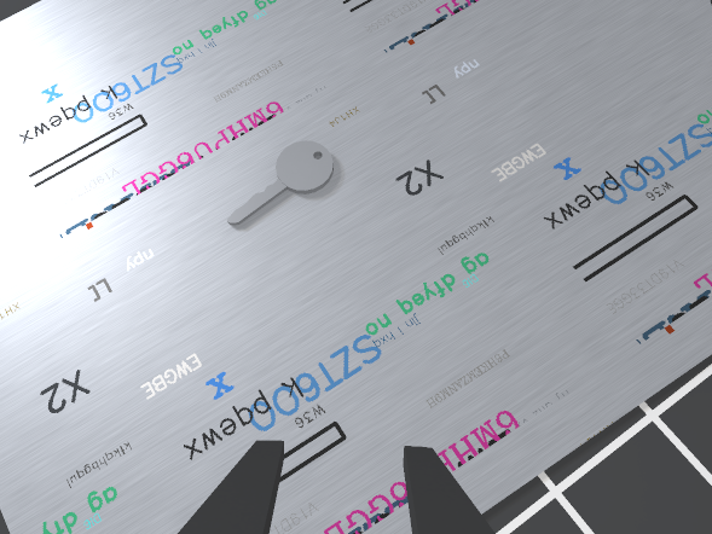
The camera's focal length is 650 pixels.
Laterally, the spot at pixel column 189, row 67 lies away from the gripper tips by 8 cm left.
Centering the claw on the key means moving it 3 cm left and 5 cm up.
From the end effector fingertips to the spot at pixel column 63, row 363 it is 16 cm.
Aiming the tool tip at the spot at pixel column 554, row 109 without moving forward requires 9 cm right and 8 cm up.
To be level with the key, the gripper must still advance 15 cm.
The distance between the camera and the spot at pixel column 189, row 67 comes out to 31 cm.
